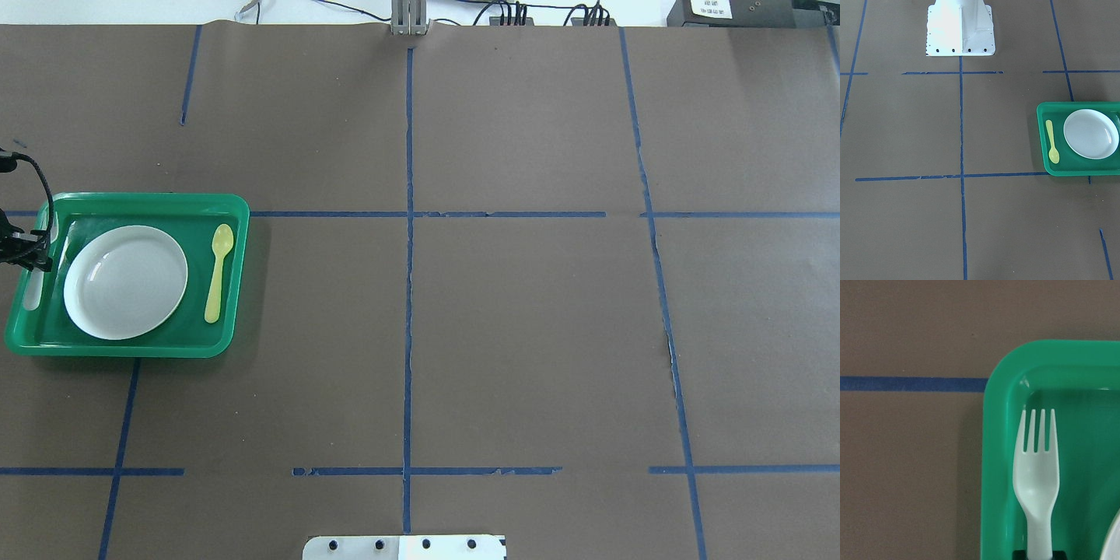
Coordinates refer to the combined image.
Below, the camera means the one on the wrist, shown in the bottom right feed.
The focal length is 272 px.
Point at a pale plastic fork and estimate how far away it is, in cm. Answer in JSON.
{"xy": [1037, 472], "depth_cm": 15.3}
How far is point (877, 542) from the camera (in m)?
0.188
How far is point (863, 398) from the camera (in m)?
0.188
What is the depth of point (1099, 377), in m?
0.168
